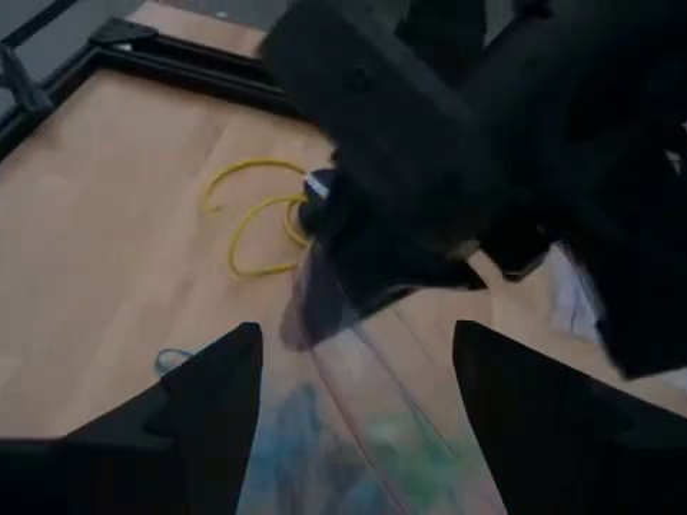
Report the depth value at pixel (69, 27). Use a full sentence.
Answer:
Judging by eye, pixel (69, 27) is 71.8 inches from the camera.
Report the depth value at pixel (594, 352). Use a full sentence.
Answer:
Judging by eye, pixel (594, 352) is 16.4 inches from the camera.
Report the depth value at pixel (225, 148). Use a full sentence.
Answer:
Judging by eye, pixel (225, 148) is 19.1 inches from the camera.
